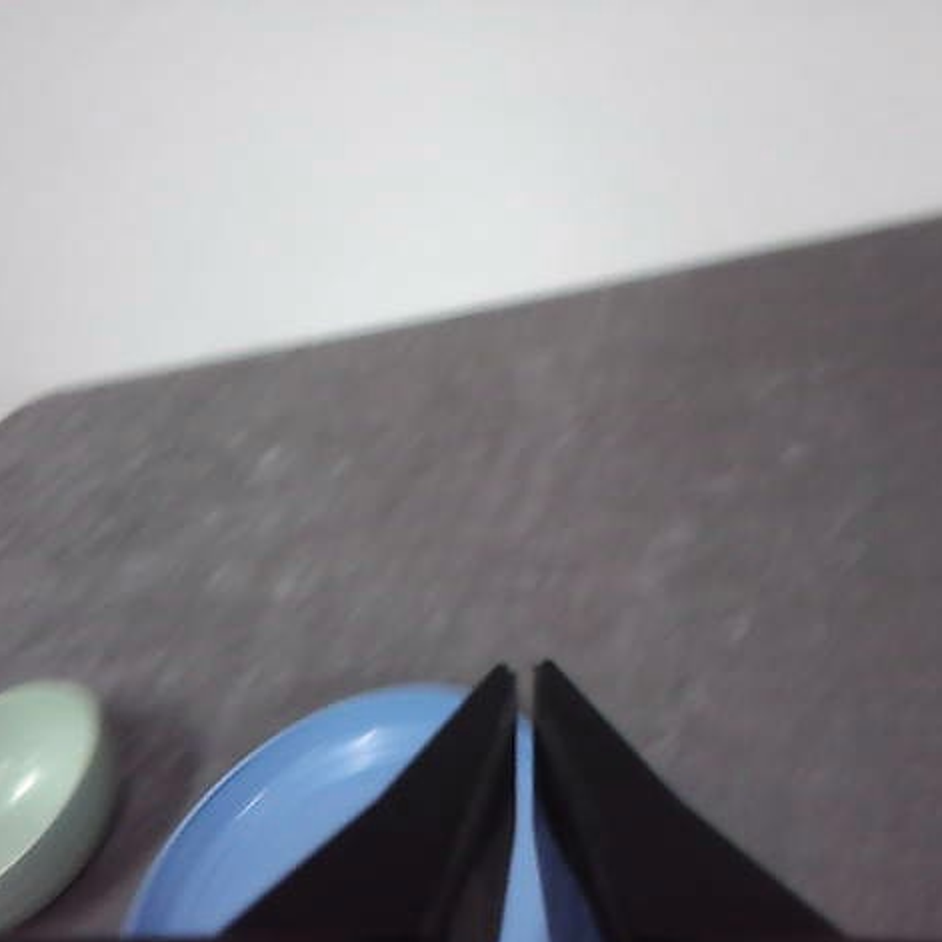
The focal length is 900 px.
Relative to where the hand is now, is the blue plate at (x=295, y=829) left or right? left
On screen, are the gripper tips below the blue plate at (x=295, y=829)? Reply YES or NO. NO
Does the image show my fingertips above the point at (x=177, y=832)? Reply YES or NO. YES
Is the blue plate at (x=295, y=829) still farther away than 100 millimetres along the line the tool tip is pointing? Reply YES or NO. YES
